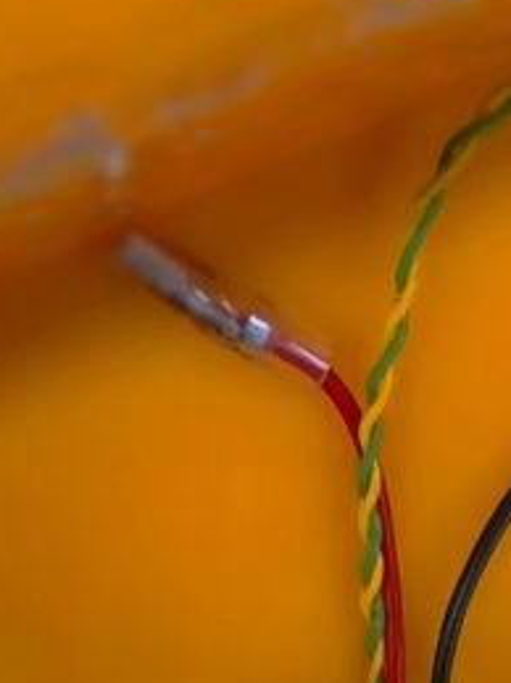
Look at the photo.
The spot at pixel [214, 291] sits 3.9 inches from the camera.
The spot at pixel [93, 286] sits 4.0 inches from the camera.
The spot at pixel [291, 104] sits 3.8 inches from the camera.
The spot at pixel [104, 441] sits 4.1 inches from the camera.
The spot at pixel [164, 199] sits 3.9 inches from the camera.
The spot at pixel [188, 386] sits 4.1 inches from the camera.
